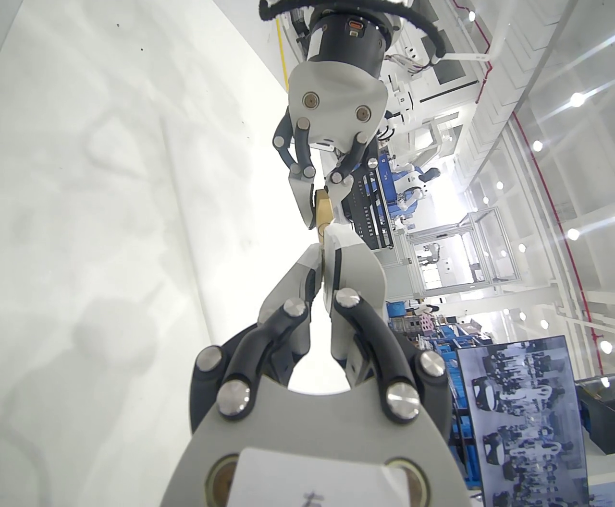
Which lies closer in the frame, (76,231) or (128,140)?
(76,231)

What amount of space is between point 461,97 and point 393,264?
200.78 inches

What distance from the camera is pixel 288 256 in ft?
1.28

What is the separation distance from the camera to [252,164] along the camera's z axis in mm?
349

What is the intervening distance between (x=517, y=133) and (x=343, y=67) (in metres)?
6.40

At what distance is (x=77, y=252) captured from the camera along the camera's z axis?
0.460ft

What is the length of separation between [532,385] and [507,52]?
551.6cm

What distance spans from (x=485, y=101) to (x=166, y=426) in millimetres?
6842

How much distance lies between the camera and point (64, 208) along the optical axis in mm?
138

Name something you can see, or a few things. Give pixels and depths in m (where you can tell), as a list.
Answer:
- lock (322, 210): 0.176 m
- thin key (322, 267)

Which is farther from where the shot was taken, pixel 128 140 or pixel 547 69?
pixel 547 69

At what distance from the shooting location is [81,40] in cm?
16.1

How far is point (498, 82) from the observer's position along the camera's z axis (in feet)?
14.11

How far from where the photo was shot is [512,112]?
452.6 cm

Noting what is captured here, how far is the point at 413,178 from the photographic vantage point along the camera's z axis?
296.0 centimetres

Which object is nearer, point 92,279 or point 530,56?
point 92,279

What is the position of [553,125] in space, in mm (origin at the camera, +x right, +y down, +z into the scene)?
(4196, -1999, 3646)

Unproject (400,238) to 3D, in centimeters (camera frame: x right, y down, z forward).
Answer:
(104.7, -2.6, 266.8)
